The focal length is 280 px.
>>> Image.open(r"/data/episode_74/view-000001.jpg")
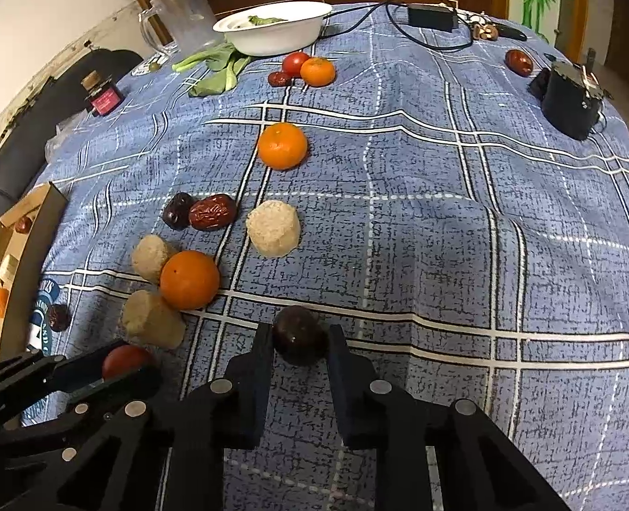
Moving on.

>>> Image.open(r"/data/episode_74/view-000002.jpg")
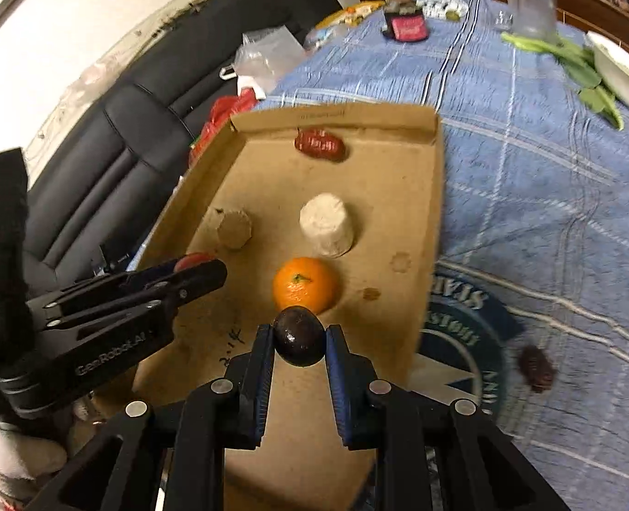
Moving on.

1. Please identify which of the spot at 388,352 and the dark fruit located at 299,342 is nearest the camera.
The dark fruit located at 299,342.
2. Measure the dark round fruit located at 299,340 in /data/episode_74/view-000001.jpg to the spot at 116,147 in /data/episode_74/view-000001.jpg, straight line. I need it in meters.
~0.34 meters.
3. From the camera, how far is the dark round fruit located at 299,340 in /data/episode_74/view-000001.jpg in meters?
~0.11 meters.
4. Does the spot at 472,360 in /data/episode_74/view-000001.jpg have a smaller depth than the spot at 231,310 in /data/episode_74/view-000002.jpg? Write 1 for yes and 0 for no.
1
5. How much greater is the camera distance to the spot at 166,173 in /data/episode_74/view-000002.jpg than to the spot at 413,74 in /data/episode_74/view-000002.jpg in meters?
~0.61 meters.
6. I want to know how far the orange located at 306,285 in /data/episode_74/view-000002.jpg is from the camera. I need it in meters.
~0.16 meters.
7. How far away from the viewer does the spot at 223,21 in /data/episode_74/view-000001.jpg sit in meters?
~0.27 meters.
